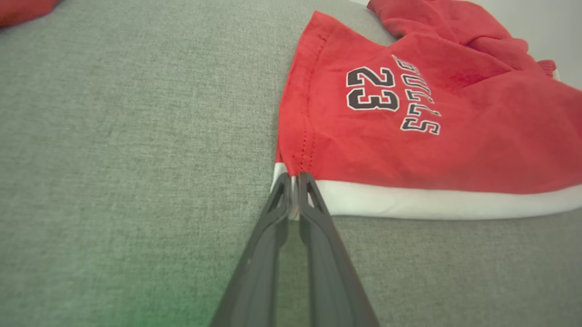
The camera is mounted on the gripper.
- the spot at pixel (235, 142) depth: 11.8 cm
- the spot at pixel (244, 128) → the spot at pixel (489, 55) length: 21.6 cm
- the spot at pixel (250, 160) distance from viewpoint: 11.6 cm
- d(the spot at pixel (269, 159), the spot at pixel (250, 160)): 1.0 cm
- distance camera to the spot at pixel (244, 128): 12.3 cm
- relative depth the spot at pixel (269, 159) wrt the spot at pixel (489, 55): -6.0 cm
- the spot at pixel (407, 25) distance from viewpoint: 22.7 cm
